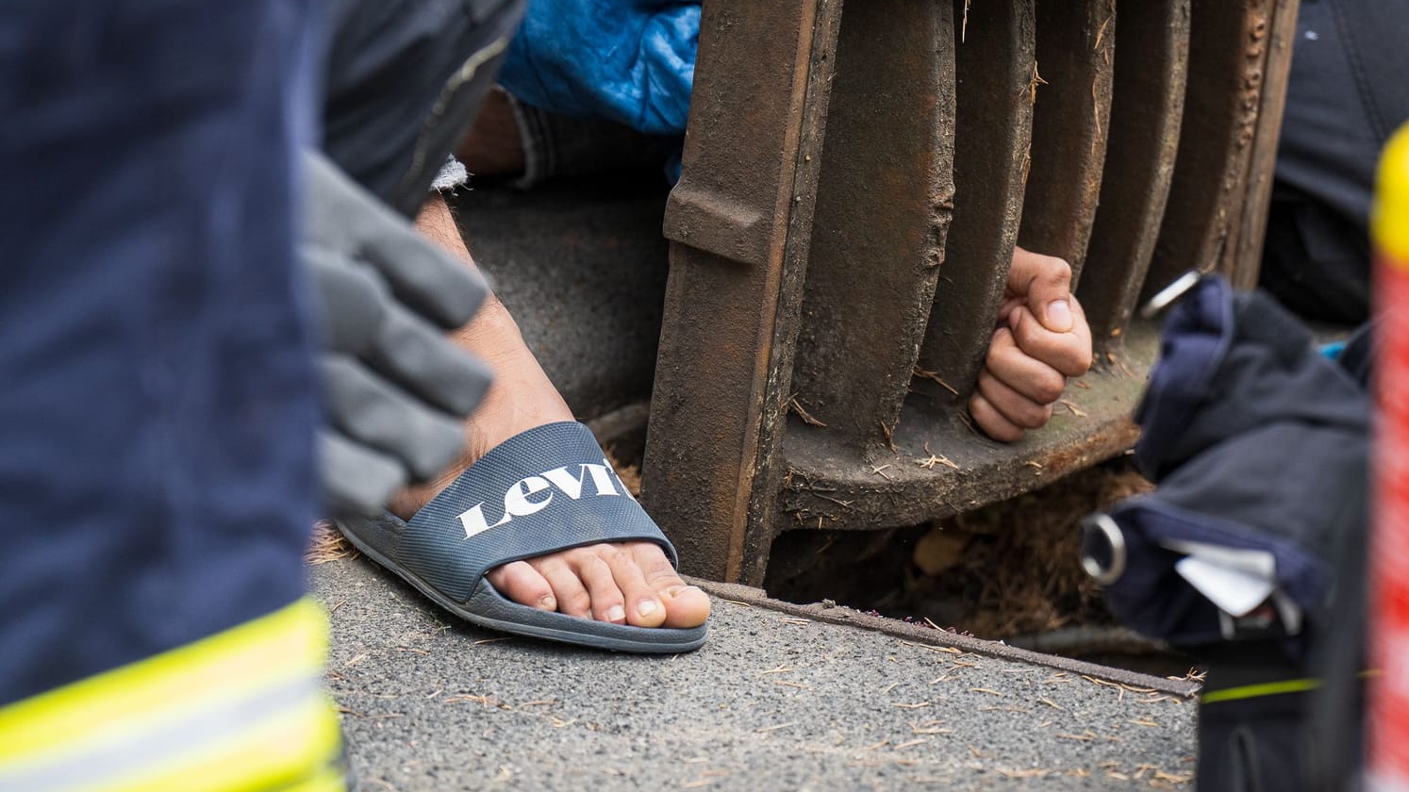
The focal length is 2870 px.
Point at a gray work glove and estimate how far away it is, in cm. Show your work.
Location: (385, 341)
Edge pixels: (323, 156), (406, 483)
Apparent size = sqrt((406 - 323)**2 + (483 - 156)**2) = 337 px
True size ~ 13.2 cm
Depth = focal length * true size / apparent size = 2870 * 13.2 / 337 = 112.4 cm
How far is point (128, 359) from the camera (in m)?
1.034
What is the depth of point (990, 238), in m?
1.755
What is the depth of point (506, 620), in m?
1.580
